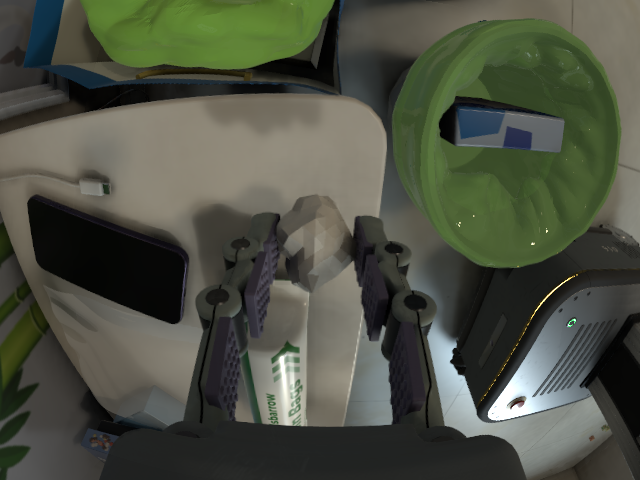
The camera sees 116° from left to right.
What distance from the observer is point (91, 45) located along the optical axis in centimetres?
23.6

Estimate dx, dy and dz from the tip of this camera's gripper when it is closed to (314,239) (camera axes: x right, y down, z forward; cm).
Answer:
(-0.1, -0.7, -1.6)

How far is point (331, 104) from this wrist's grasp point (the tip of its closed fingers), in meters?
0.084

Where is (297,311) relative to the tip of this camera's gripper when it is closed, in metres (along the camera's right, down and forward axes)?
(-0.013, 0.039, 0.055)

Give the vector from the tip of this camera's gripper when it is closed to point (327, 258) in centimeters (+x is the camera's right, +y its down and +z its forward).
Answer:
(0.5, 0.1, -0.9)

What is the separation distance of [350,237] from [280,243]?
0.031 metres

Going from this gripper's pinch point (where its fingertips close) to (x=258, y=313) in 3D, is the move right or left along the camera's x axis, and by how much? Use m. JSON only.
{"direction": "left", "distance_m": 0.020}

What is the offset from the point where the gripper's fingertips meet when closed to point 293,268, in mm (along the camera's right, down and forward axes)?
(-10, 6, 0)

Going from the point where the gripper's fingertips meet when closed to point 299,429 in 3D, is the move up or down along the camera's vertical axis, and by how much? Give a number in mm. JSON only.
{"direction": "down", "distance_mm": 28}

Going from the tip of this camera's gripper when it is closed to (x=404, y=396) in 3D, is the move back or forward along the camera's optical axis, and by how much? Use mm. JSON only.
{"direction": "back", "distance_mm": 66}

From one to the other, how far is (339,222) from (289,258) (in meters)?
0.028

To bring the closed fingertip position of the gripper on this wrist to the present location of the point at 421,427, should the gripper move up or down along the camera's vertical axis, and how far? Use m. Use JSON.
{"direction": "down", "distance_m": 0.040}

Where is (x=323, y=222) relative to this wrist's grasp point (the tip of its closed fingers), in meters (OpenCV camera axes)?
(0.003, -0.013, -0.013)

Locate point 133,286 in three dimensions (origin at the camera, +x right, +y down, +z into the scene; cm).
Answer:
(-14.5, 3.6, 21.5)

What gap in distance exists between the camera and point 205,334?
0.292ft

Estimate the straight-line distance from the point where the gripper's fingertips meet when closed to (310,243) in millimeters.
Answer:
15

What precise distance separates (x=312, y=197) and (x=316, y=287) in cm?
3.8

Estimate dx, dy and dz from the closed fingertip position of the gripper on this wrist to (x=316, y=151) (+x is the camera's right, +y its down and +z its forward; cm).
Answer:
(-0.1, -5.7, 3.5)

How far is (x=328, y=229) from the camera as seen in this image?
0.128m

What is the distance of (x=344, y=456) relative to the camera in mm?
43
